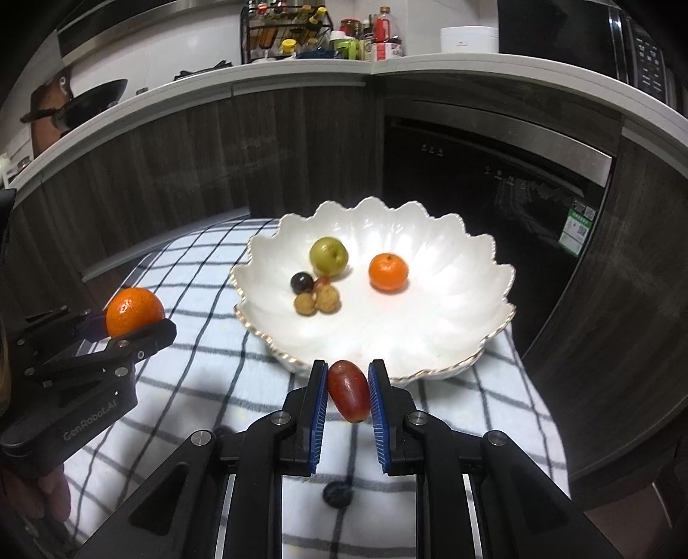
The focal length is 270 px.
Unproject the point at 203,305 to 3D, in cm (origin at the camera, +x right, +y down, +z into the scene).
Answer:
(-18.5, 1.2, 30.6)

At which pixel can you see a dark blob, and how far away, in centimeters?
(339,495), 14.3 centimeters

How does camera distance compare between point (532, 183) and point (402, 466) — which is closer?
point (402, 466)

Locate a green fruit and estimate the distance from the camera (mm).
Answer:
(329, 256), 306 mm

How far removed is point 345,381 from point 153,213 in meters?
0.710

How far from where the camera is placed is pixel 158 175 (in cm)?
48.4

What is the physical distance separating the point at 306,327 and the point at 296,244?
0.406ft

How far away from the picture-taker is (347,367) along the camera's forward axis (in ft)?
0.369

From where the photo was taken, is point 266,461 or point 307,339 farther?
point 307,339

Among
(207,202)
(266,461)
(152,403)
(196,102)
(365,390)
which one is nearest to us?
(266,461)

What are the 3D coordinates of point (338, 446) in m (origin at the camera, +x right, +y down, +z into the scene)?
(-0.007, 0.117, 0.184)

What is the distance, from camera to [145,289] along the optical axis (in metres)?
0.136

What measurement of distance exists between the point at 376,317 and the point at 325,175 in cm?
57.5

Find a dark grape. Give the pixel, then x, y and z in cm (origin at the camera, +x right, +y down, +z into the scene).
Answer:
[302,282], at (-5.1, -1.6, 29.4)

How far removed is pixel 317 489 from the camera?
15.7 centimetres

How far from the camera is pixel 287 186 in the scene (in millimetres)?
681

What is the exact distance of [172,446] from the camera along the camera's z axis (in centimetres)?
17.0

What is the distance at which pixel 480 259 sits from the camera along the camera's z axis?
0.275 m

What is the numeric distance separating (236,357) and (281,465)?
0.702 feet

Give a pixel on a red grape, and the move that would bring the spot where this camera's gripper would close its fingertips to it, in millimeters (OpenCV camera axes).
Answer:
[349,394], offset (0, 4, -23)

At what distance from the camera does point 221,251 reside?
398 millimetres
